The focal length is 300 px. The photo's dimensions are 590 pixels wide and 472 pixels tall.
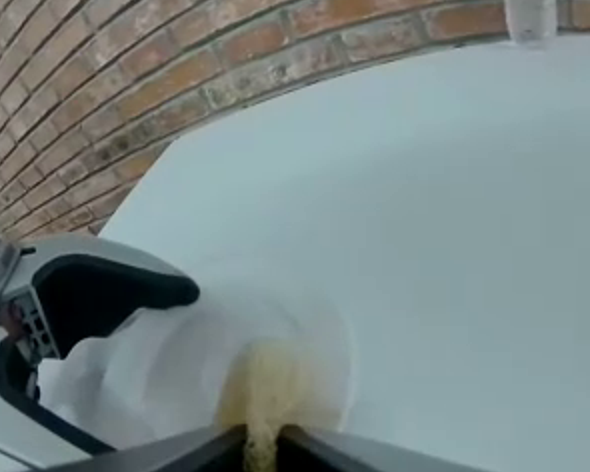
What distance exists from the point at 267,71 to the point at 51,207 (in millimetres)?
748

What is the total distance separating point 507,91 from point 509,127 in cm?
8.4

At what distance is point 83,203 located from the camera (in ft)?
2.362

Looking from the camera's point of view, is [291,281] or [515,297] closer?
[515,297]

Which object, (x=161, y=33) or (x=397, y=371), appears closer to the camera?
(x=397, y=371)

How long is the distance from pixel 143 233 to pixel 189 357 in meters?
0.201

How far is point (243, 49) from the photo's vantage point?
454 millimetres

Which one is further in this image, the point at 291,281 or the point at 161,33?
the point at 161,33

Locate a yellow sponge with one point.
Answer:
(259, 379)

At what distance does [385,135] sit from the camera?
0.278 meters

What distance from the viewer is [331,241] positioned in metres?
0.197

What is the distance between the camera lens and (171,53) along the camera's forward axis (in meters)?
0.462

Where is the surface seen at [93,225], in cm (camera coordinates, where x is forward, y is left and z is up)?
(77.2, 58.5, 4.6)

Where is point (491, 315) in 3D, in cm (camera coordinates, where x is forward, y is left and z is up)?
(12.5, -9.1, -3.4)

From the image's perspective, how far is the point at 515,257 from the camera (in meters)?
0.141

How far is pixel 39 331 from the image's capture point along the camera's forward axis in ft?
0.475

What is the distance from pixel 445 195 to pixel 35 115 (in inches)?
32.24

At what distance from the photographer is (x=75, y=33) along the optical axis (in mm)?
429
